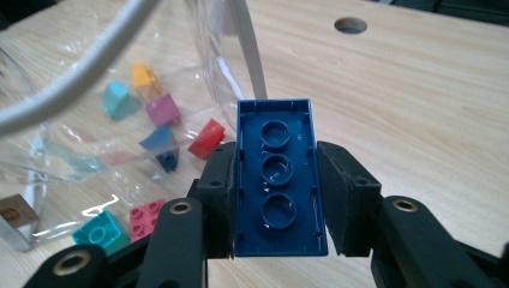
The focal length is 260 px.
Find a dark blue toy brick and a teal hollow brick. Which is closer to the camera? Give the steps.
Dark blue toy brick: pixel (280, 231), depth ≈ 8.5 cm
Teal hollow brick: pixel (119, 105), depth ≈ 30.7 cm
Compare the depths: 8.5 < 30.7
Answer: dark blue toy brick
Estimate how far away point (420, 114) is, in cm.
29.0
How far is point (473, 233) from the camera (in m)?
0.214
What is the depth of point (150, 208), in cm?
23.6
